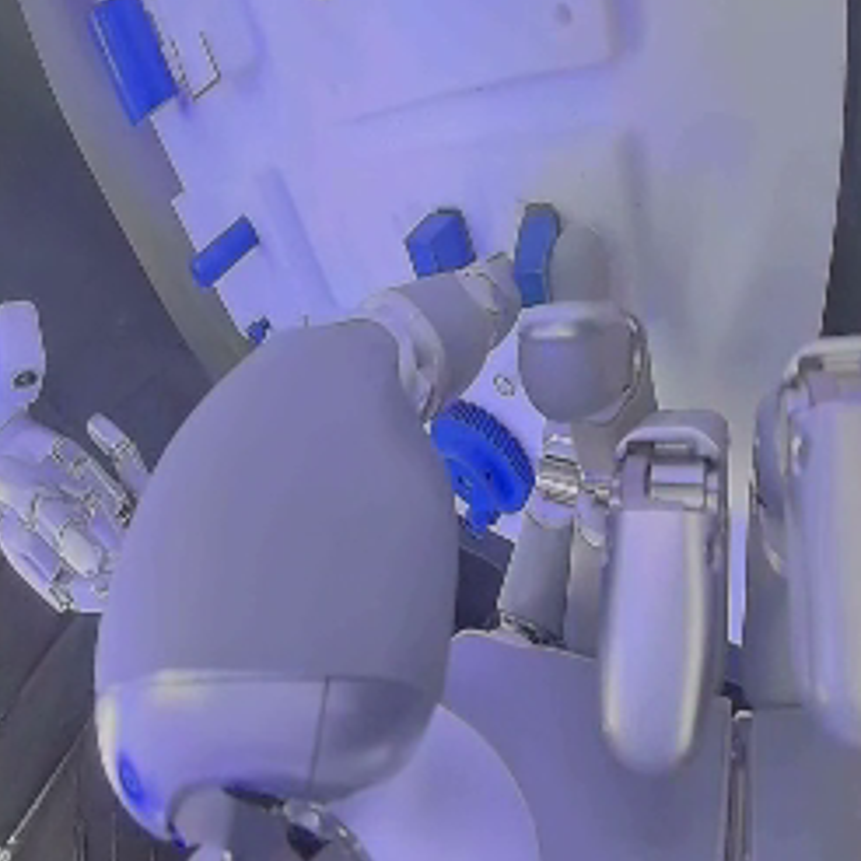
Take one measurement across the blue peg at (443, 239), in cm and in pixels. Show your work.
Physical size ≈ 2.1 cm
Endpoints: (406, 247), (471, 234)
Apparent size = √((471 - 406)² + (247 - 234)²) = 66 px
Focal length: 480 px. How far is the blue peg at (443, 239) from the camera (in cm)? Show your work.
Distance = focal length × physical size / apparent size = 480 × 2.1 / 66 = 15.3 cm
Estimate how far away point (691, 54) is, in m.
0.09
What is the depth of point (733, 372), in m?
0.13
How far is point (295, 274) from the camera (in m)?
0.24
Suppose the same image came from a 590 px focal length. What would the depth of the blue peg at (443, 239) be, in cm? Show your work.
Distance = focal length × physical size / apparent size = 590 × 2.1 / 66 = 18.8 cm
